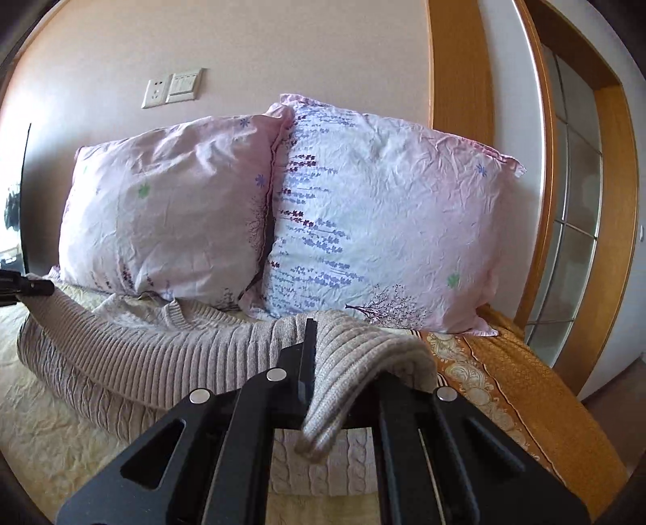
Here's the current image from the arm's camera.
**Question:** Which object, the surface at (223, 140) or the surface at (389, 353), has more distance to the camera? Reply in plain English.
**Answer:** The surface at (223, 140), it's more distant.

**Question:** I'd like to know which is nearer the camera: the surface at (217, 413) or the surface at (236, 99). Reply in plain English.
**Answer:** The surface at (217, 413) is closer.

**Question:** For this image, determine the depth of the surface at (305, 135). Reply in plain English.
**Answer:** Looks like 14.2 inches.

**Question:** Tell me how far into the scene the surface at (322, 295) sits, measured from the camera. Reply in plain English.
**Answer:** Roughly 14.6 inches.

